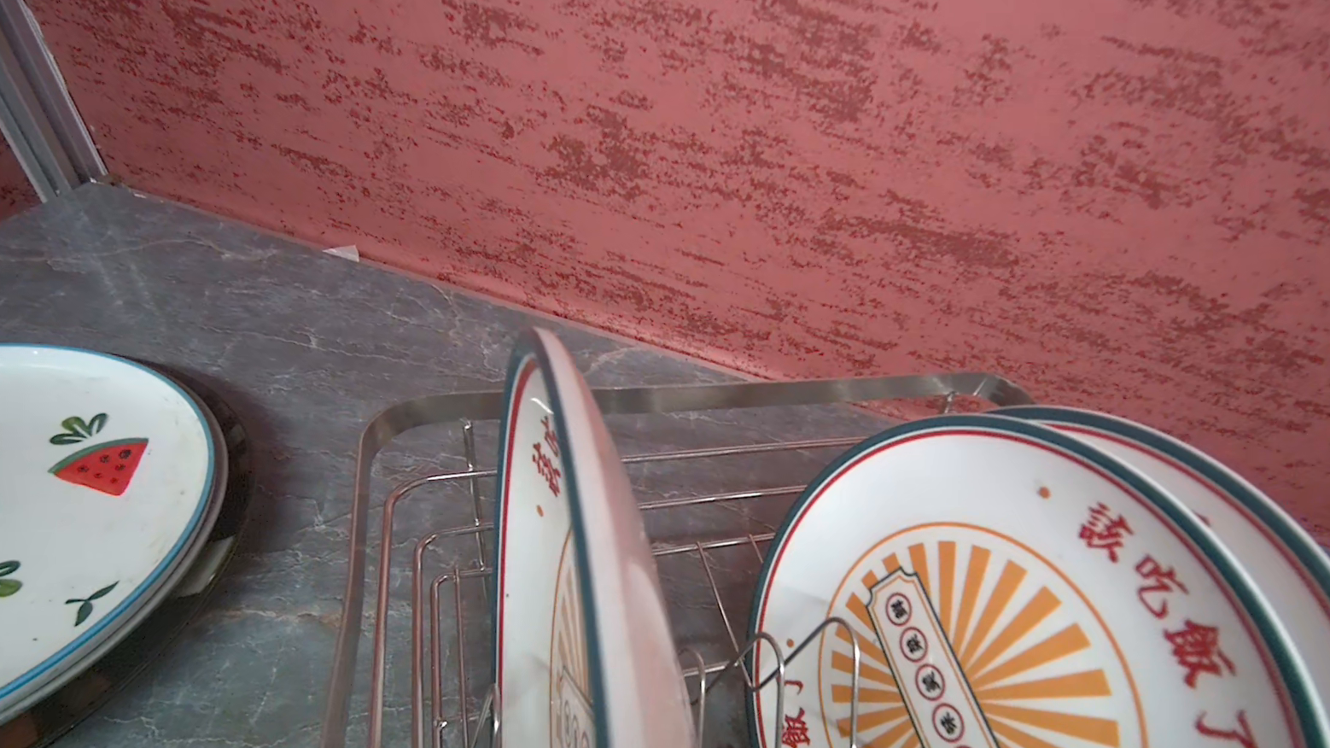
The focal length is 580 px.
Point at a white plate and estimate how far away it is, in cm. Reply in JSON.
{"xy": [1115, 732], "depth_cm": 15.6}
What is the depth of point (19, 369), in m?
0.28
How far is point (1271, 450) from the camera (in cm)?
42.6
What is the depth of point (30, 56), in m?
0.41
